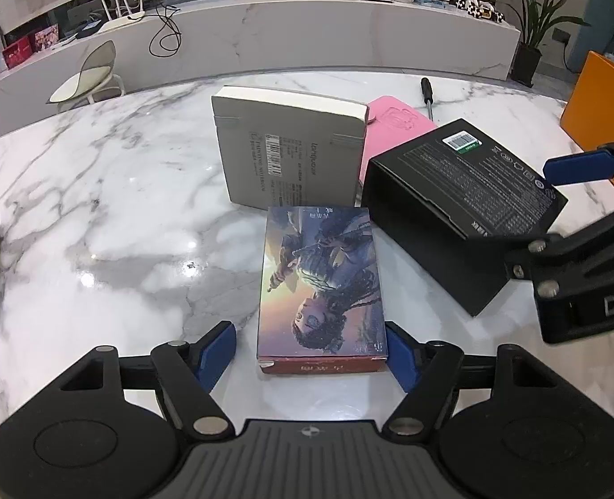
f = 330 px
Please determine how far apart point (x=318, y=237) and the point @ (x=290, y=153) are.
Answer: around 4.5cm
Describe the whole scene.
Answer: A black gripper reaches over a white marble-patterned surface, with its blue-tipped fingers on either side of a small illustrated box. Behind that box are a grey box, a black box, a flat pink item and a thin dark tool. Farther back are a white chair-shaped object, a dark cable and a potted plant.
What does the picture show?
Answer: A black gripper with blue finger pads is positioned around an upside-down illustrated box on a white marble-patterned table.
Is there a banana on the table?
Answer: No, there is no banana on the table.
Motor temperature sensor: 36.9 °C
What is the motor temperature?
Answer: The motor temperature is 36.9 °C.
